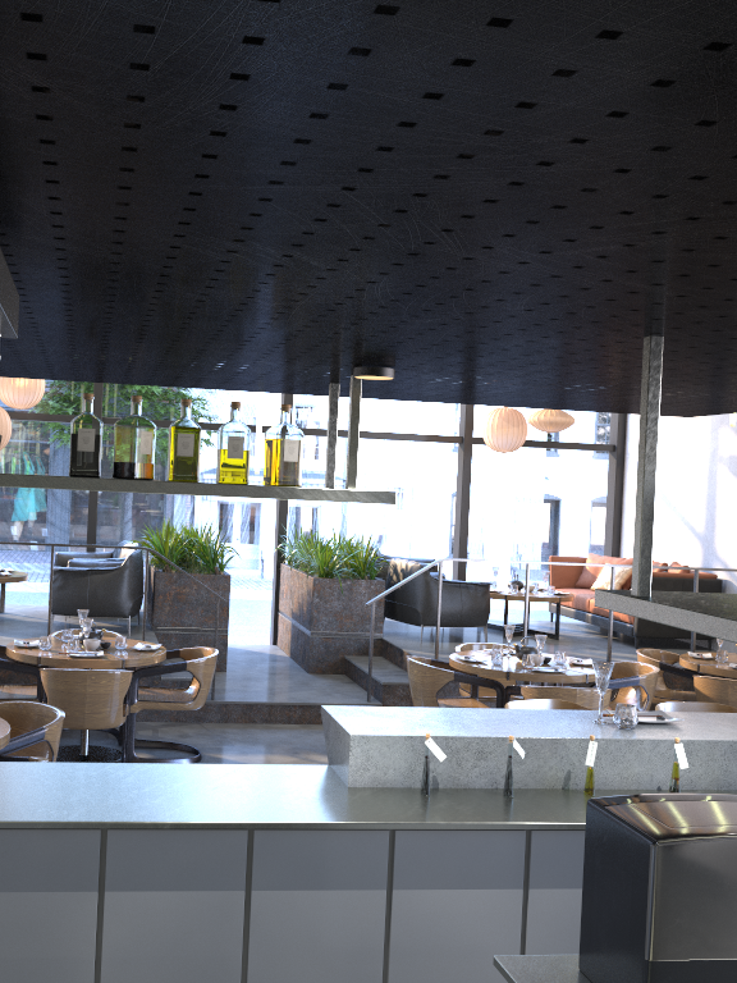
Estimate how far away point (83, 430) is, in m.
3.663
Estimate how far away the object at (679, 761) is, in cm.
395.9
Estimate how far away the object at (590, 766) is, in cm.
394.1
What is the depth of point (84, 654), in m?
7.444
